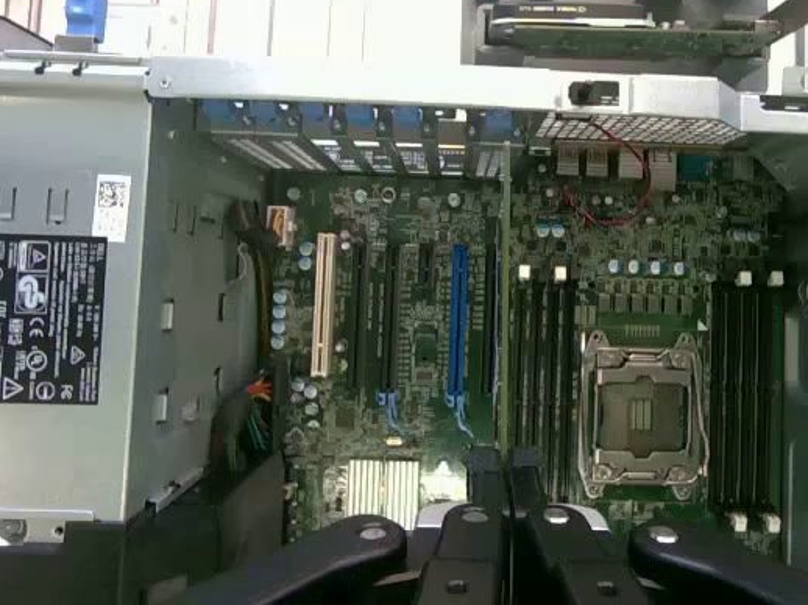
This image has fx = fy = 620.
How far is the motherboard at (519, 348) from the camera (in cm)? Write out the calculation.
Physical size ≈ 31.7 cm
Endpoints: (272, 347), (781, 351)
Apparent size = sqrt((781 - 272)^2 + (351 - 347)^2) = 509 px
Distance from the camera = focal length * physical size / apparent size = 620 * 31.7 / 509 = 38.6 cm
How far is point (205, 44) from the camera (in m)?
0.407
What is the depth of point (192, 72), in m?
0.241
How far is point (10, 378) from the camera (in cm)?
23.3
